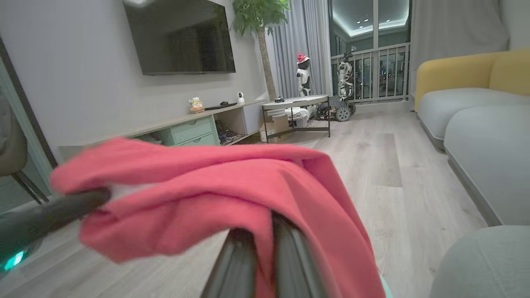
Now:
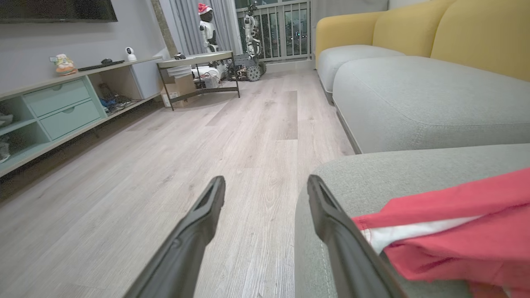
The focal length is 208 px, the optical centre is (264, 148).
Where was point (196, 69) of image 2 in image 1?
[289, 110]
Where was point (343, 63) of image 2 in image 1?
[457, 110]
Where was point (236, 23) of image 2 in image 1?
[329, 69]
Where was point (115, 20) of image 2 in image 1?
[234, 71]
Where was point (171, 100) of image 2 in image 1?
[268, 136]
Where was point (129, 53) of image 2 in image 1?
[240, 96]
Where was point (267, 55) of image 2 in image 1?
[357, 96]
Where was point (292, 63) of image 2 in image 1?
[385, 104]
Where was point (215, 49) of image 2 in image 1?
[308, 93]
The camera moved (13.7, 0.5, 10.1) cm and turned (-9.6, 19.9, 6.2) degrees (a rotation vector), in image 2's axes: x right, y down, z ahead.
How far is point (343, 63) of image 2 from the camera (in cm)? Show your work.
Match in image 1: (457, 110)
Lens distortion: small
Without the rotation = (457, 110) rotated by (9.6, -19.9, -6.2) degrees = (352, 70)
Parallax in x = 352 - 343 = 9 px, too small to triangulate
Depth by eye ≈ 147.6 cm
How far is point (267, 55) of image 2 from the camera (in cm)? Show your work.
Match in image 1: (357, 96)
Lens distortion: small
Without the rotation = (357, 96) rotated by (9.6, -19.9, -6.2) degrees = (274, 57)
Parallax in x = 274 - 267 = 7 px, too small to triangulate
Depth by eye ≈ 368.6 cm
